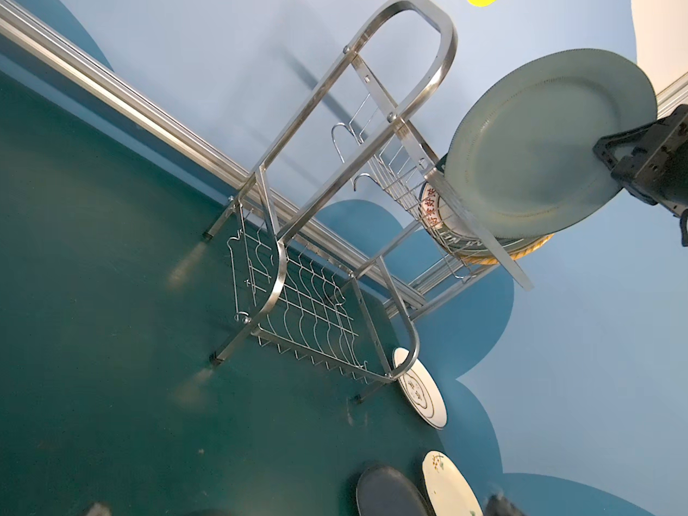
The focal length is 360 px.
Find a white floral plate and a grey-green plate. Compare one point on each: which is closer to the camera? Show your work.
White floral plate: at (455, 508), depth ≈ 69.0 cm
Grey-green plate: at (533, 141), depth ≈ 44.9 cm
Comparison: 44.9 < 69.0
Closer to the camera: grey-green plate
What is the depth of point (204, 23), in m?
0.495
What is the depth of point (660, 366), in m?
0.661
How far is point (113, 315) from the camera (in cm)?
39.3
